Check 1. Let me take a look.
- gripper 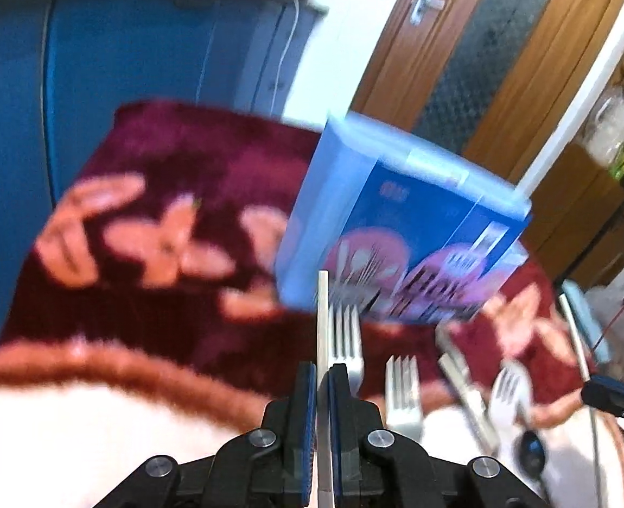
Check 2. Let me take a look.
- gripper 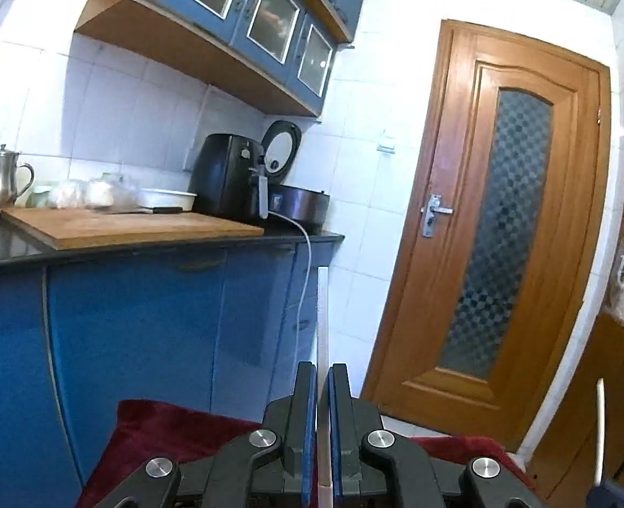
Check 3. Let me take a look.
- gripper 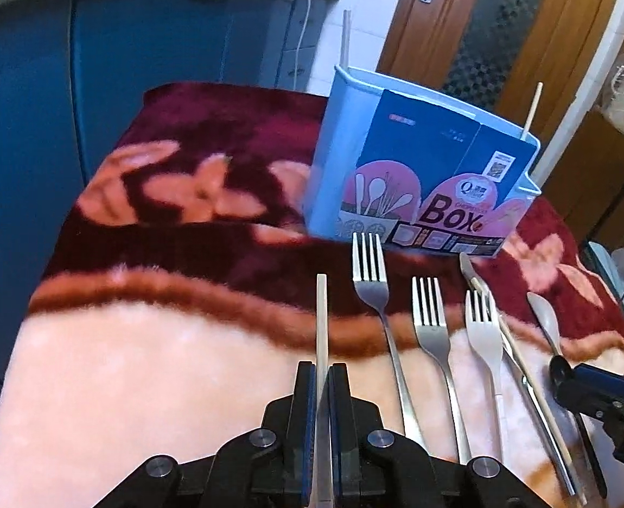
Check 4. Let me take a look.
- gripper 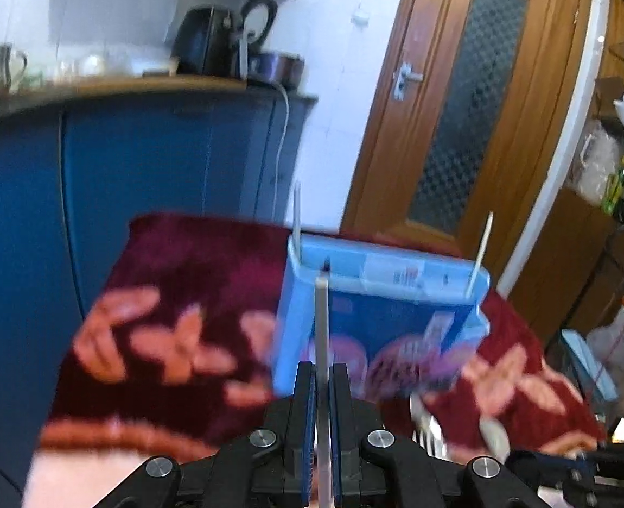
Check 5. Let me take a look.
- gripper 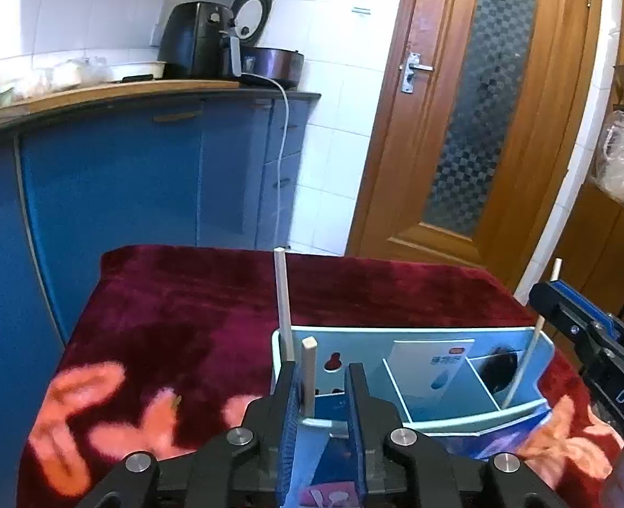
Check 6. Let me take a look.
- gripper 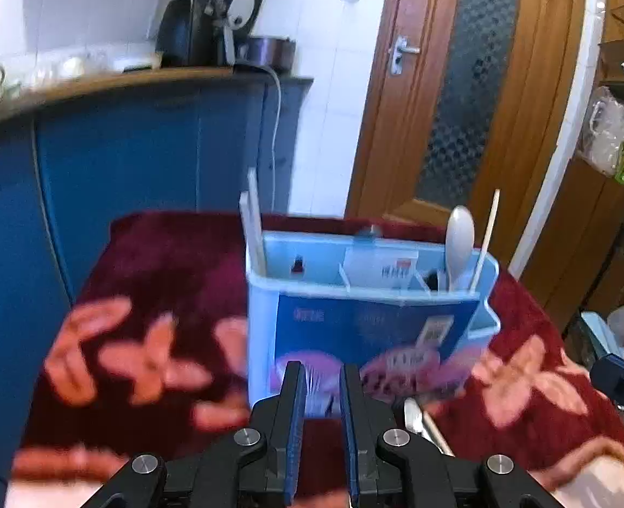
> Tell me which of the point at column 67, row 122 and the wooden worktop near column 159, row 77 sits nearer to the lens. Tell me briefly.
The point at column 67, row 122, it seems.
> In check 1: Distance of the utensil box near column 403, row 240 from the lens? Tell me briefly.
That's 18.8cm.
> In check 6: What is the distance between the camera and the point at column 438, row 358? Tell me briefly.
It's 20.8cm away.
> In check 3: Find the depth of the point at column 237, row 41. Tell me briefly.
79.0cm from the camera.
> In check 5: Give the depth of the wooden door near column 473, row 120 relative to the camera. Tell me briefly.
I'd estimate 119.4cm.
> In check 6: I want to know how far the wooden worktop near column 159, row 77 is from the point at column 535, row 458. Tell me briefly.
Close to 84.2cm.
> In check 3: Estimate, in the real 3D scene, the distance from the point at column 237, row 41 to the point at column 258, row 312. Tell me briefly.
Around 89.4cm, point to point.
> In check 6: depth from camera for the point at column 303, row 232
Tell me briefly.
Close to 47.3cm.
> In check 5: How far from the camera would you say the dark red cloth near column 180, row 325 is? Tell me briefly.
Looks like 30.4cm.
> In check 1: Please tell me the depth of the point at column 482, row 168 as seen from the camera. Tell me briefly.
Estimated at 139.5cm.
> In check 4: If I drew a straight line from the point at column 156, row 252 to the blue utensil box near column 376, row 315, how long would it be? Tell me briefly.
They're about 30.6cm apart.
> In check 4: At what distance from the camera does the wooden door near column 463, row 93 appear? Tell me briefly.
Looks like 125.0cm.
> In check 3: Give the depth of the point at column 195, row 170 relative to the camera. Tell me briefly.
Somewhere near 27.4cm.
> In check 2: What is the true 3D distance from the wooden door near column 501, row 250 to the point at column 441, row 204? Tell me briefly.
approx 32.2cm
